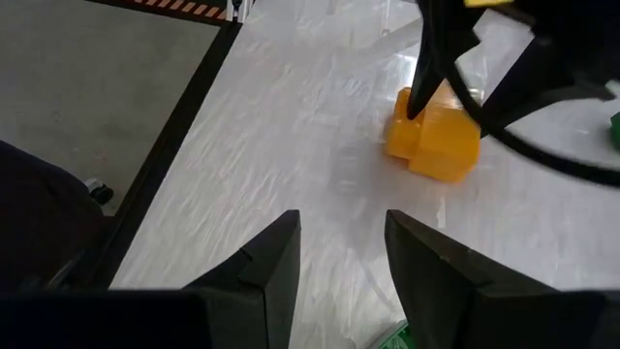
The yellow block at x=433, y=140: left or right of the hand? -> Right
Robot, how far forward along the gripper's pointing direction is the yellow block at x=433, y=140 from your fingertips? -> ~10.1 cm
